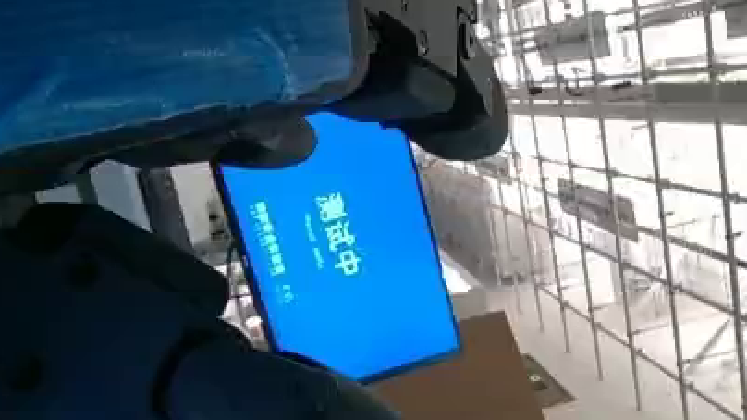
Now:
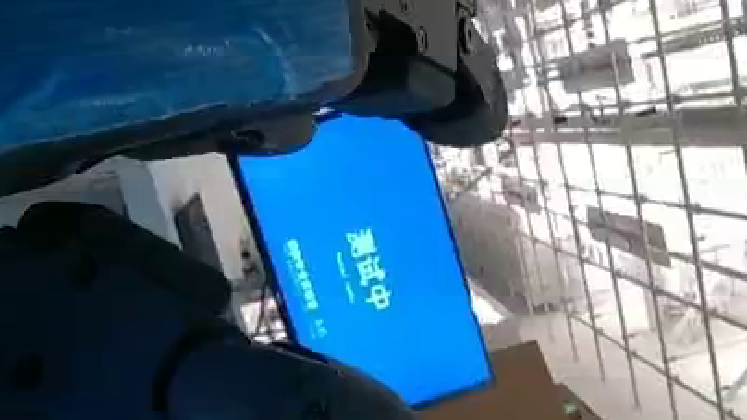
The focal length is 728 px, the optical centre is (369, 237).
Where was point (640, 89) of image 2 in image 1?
[616, 63]
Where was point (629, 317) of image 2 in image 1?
[596, 290]
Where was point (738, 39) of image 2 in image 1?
[715, 15]
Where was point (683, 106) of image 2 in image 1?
[657, 81]
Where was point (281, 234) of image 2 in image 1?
[249, 197]
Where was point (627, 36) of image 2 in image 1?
[605, 8]
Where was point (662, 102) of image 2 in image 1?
[637, 76]
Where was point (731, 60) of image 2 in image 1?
[707, 35]
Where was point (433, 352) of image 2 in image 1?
[401, 320]
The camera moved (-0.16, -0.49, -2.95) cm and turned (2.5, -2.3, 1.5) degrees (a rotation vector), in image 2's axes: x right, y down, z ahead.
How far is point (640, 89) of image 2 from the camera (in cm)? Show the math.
Match in image 1: (616, 63)
Lens distortion: small
Corrected for the turn = (616, 63) rotated by (-2.5, 2.3, -1.5) degrees = (642, 87)
Parallax in x = 642 - 640 = 2 px, too small to triangulate
Depth ~ 388.1 cm
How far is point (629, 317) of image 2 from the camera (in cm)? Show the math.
Match in image 1: (596, 290)
Lens distortion: small
Corrected for the turn = (596, 290) rotated by (-2.5, 2.3, -1.5) degrees = (631, 317)
Parallax in x = 631 - 629 = 2 px, too small to triangulate
Depth ~ 447.7 cm
